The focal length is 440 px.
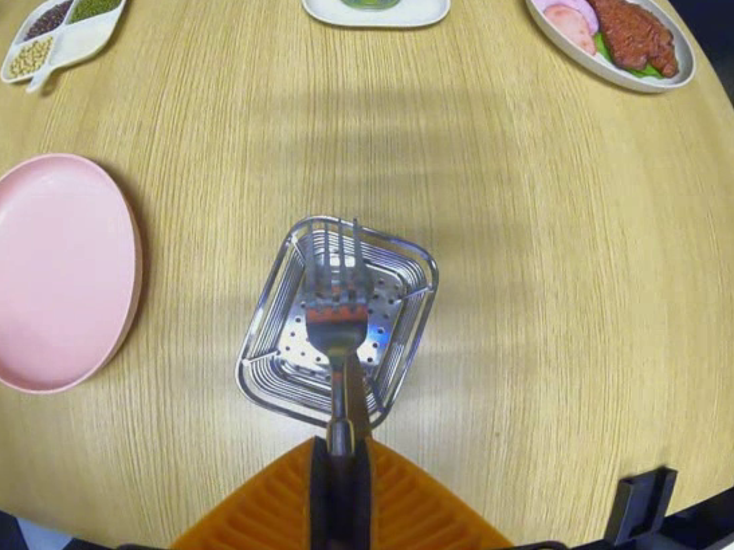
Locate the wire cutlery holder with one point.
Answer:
(395, 325)

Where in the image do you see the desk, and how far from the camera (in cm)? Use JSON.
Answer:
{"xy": [546, 305], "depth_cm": 29.6}

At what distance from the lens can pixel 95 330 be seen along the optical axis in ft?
0.92

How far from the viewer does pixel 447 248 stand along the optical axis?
11.93 inches

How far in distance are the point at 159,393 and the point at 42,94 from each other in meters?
0.36

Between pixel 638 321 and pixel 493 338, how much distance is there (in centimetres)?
12.4

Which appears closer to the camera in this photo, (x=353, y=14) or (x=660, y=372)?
(x=660, y=372)

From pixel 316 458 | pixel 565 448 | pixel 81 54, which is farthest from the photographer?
pixel 81 54

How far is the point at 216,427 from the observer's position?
0.917 ft

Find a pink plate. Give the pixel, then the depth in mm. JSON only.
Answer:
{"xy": [47, 271], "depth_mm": 287}

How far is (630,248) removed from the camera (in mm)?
303

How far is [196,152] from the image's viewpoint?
1.031 ft

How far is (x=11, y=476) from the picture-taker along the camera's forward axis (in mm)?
265

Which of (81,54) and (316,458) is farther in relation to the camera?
(81,54)

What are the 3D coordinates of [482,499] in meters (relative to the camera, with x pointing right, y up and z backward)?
(0.085, -0.186, -0.271)

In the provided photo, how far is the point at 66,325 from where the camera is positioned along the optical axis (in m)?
0.28

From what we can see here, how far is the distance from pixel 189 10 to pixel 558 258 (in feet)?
1.43

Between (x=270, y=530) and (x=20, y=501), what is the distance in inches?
15.64

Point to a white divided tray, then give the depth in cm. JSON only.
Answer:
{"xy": [66, 30], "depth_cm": 31.9}

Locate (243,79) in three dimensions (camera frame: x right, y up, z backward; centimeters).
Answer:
(-10.2, 18.9, -32.7)

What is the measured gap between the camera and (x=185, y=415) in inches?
11.04
